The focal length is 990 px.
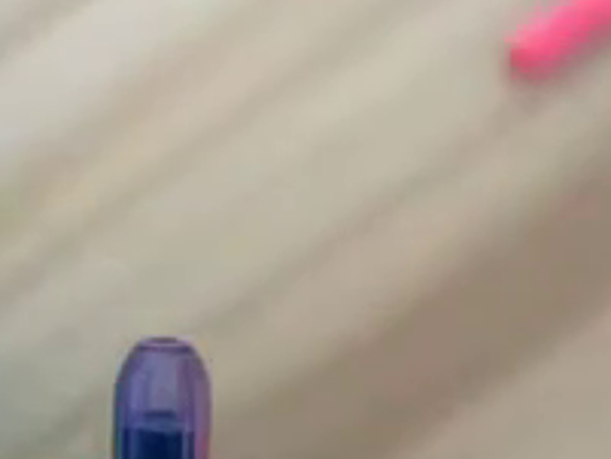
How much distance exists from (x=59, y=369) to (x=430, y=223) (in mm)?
96

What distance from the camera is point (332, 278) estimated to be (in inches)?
9.69

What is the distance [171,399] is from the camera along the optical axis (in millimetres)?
100

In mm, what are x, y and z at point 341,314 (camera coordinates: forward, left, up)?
(244, -8, -21)

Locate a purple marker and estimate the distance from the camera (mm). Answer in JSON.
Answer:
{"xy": [159, 451], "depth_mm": 99}

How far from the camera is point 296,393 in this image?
238 millimetres

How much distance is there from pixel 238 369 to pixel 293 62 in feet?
0.26

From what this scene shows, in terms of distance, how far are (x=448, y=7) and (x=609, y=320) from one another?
0.09 m

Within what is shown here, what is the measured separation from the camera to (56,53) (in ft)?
0.86

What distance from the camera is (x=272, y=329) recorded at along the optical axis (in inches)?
9.54

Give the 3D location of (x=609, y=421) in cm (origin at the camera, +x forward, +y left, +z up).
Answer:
(23.9, -6.7, -4.4)

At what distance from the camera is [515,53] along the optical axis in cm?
26.2

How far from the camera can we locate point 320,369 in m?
0.24

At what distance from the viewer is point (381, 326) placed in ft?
0.80

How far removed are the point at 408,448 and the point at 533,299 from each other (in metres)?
0.04
